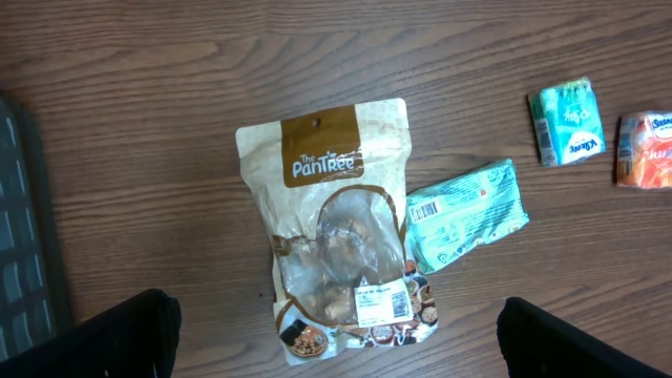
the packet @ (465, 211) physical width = 6.7 cm
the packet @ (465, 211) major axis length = 10.7 cm
